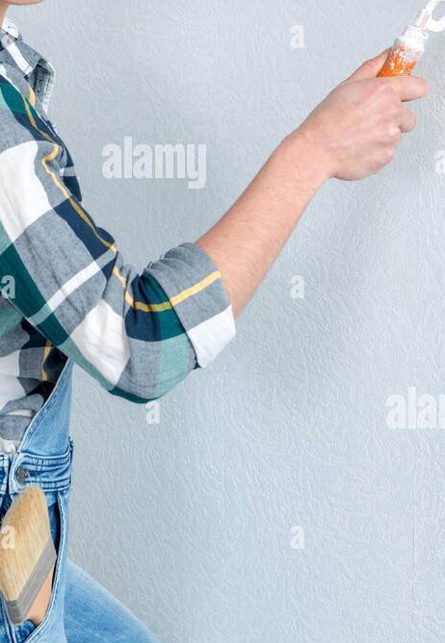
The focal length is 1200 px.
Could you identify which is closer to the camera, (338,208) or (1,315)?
(1,315)

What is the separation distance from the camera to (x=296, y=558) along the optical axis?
1196mm

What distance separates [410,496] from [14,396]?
1.36 ft

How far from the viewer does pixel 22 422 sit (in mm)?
886

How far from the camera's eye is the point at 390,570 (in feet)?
3.75

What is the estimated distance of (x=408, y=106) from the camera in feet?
3.37

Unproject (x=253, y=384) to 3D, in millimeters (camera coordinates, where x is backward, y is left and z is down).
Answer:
(-1182, -30, 61)

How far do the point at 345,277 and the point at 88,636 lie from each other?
0.40 metres

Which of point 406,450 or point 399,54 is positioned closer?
point 399,54

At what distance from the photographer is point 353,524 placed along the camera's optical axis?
1152 millimetres

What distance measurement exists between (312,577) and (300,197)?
466mm

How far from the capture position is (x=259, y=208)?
851 millimetres

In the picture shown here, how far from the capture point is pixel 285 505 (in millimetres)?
1191

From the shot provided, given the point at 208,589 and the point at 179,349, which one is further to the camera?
the point at 208,589

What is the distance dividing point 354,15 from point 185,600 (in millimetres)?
625

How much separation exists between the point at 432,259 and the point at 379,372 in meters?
0.12

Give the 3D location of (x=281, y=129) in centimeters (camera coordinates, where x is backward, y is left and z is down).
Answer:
(-110, -5, -18)

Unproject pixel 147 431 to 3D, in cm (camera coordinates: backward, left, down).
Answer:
(-126, 8, 11)

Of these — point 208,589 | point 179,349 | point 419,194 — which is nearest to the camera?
point 179,349

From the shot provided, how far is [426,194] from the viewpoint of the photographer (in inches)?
41.1

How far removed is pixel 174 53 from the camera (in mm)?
1141

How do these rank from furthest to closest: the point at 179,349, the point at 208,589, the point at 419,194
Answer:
the point at 208,589
the point at 419,194
the point at 179,349

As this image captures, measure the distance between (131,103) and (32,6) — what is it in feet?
0.49
